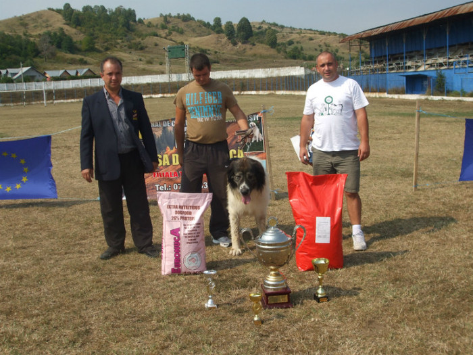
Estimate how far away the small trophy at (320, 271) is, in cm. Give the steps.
Opposite edges: (320, 257), (320, 302)
Actual size: about 36.2 cm
Size in the image = 302 - 257 = 45 px
Focal length: about 440 px
Depth = focal length * actual size / size in the image = 440 * 36.2 / 45 = 354.0 cm
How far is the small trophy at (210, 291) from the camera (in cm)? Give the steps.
Opposite edges: (209, 270), (210, 308)
Actual size: about 30.8 cm
Size in the image = sqrt((210 - 209)^2 + (308 - 270)^2) = 38 px
Depth = focal length * actual size / size in the image = 440 * 30.8 / 38 = 356.6 cm
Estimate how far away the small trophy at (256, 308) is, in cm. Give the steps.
Opposite edges: (255, 292), (256, 325)
Actual size: about 23.6 cm
Size in the image = sqrt((256 - 255)^2 + (325 - 292)^2) = 33 px
Depth = focal length * actual size / size in the image = 440 * 23.6 / 33 = 314.7 cm
